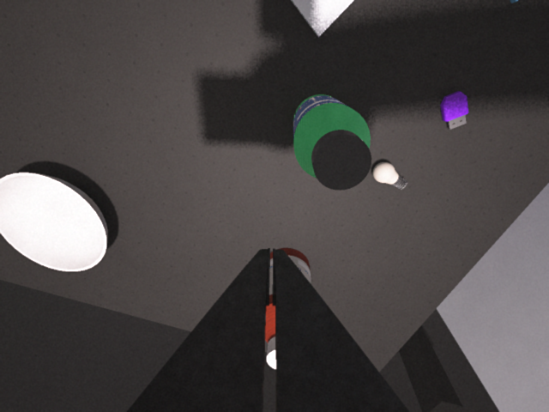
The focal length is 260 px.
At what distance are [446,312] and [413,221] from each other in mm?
513

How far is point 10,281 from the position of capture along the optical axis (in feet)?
1.238

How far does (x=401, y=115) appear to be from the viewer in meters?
0.246

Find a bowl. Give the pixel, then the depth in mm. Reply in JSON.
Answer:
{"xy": [51, 221], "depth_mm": 321}

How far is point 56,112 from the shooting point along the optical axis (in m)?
0.264

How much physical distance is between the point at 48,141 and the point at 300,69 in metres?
0.273

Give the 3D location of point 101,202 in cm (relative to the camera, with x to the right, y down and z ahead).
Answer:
(-20.4, -0.5, 30.8)

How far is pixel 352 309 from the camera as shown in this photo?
0.362m

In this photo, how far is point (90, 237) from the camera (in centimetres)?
32.6

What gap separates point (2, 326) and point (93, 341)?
60.3cm

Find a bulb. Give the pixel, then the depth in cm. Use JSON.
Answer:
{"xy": [389, 175], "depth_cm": 25.2}

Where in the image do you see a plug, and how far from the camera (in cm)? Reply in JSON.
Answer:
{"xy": [455, 109], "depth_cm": 23.4}

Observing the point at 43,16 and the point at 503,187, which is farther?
the point at 503,187

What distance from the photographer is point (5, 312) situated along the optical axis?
165.2cm

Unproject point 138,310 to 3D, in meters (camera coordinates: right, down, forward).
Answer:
(-0.202, 0.155, 0.389)

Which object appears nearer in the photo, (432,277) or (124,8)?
(124,8)

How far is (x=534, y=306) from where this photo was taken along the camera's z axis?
1.561 feet

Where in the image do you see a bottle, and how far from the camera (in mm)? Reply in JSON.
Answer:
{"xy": [334, 148], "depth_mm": 133}

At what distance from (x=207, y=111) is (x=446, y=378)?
145.8 cm

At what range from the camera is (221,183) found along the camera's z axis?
28.8 centimetres
